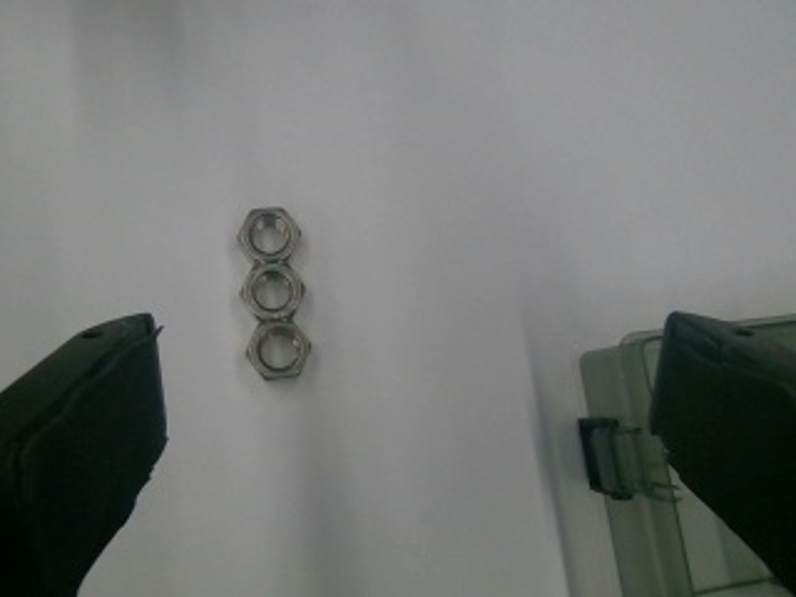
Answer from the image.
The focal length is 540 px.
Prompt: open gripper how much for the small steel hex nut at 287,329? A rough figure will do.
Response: 2 centimetres

